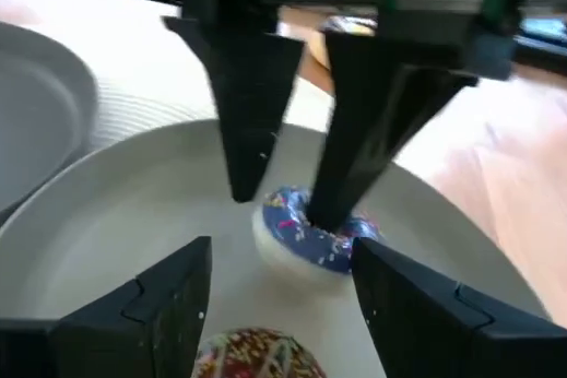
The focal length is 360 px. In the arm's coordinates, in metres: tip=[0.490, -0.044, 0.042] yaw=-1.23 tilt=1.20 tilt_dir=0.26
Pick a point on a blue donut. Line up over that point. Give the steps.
Blue donut: pixel (321, 247)
Going straight down, the gripper lands at: (250, 310)
Error right in the picture ≈ 0.016 m
Error up in the picture ≈ 0.005 m
Picture right, in the arm's axes = (cos(yaw), sin(yaw)) = (cos(-1.23), sin(-1.23)) = (0.334, -0.942)
Picture up, in the arm's axes = (-sin(yaw), cos(yaw)) = (0.942, 0.334)
Move = error right * picture right + error up * picture up = 0.016 * (0.334, -0.942) + 0.005 * (0.942, 0.334) = (0.010, -0.013) m
Target = tip + move = (0.490, -0.044) + (0.010, -0.013) = (0.500, -0.057) m
Distance to move = sqrt(0.010^2 + (-0.013)^2) = 0.016 m
Lined up before moving (within 0.02 m)? 0.016 < 0.02, so yes
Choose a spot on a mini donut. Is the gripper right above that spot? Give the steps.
Mini donut: pixel (246, 356)
Going straight down, the gripper lands at: (250, 310)
Error right in the picture ≈ -0.006 m
Error up in the picture ≈ -0.025 m
Picture right, in the arm's axes = (cos(yaw), sin(yaw)) = (cos(-1.23), sin(-1.23)) = (0.334, -0.942)
Picture up, in the arm's axes = (-sin(yaw), cos(yaw)) = (0.942, 0.334)
Move = error right * picture right + error up * picture up = -0.006 * (0.334, -0.942) + (-0.025) * (0.942, 0.334) = (-0.026, -0.003) m
Target = tip + move = (0.490, -0.044) + (-0.026, -0.003) = (0.464, -0.047) m
Distance to move = sqrt((-0.026)^2 + (-0.003)^2) = 0.026 m
Lined up (within 0.02 m)? 0.026 >= 0.02, so no
